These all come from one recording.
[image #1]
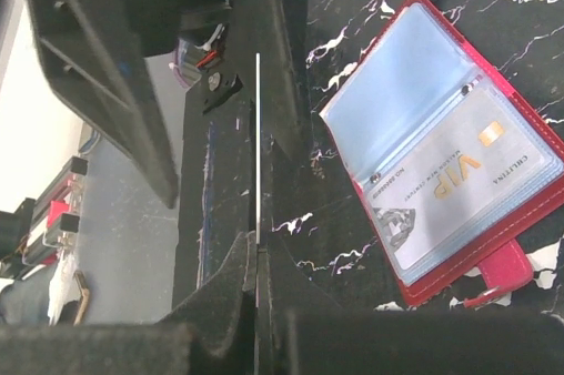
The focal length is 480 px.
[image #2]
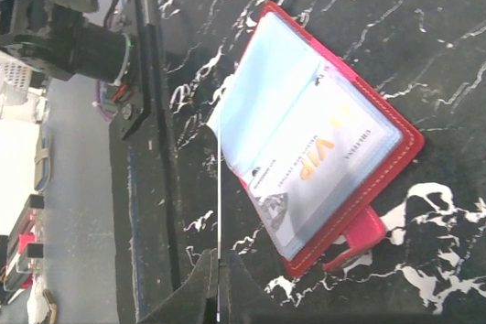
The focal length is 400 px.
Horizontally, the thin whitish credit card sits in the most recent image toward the right.
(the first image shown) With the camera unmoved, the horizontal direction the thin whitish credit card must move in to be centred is left.
